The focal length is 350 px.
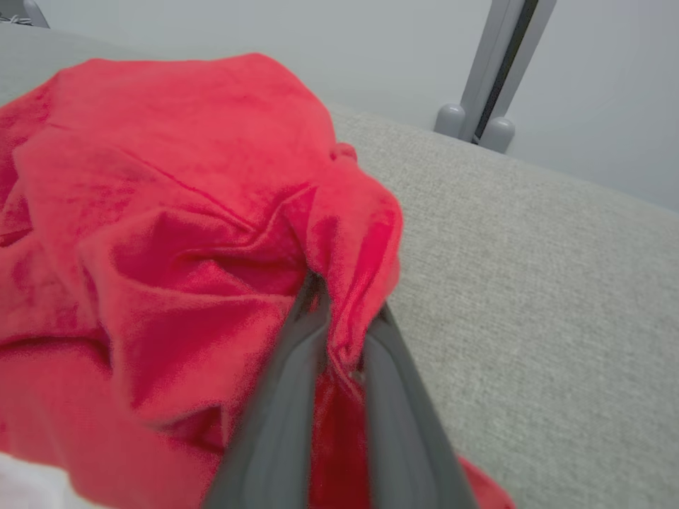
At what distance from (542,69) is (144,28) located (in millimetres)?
708

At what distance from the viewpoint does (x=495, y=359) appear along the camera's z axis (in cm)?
13.8

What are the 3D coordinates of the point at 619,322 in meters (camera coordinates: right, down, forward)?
(0.127, 0.031, 0.155)

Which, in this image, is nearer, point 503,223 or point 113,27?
point 503,223

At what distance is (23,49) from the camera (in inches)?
11.96

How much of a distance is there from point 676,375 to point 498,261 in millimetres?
85

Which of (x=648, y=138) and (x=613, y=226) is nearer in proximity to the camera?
(x=613, y=226)

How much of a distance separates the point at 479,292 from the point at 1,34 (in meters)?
0.493

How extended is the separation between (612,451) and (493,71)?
0.467m

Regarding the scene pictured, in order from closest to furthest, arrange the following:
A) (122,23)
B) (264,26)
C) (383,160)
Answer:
(383,160)
(264,26)
(122,23)

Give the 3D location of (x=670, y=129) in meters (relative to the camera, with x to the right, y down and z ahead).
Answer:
(0.393, -0.149, 0.394)

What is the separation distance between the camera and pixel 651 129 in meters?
0.404

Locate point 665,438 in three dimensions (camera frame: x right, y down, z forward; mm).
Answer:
(122, 69, 124)

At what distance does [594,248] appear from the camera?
7.33 inches

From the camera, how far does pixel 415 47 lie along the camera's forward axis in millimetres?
464

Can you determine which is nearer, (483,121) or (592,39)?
(592,39)

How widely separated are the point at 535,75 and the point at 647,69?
0.114 meters

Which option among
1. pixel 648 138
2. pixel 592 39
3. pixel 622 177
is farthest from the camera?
pixel 622 177

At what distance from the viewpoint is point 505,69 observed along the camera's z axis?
44.4cm

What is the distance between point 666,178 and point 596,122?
0.120 m

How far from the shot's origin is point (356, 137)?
239mm

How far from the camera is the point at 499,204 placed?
7.99 inches

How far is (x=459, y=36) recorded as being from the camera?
431 mm
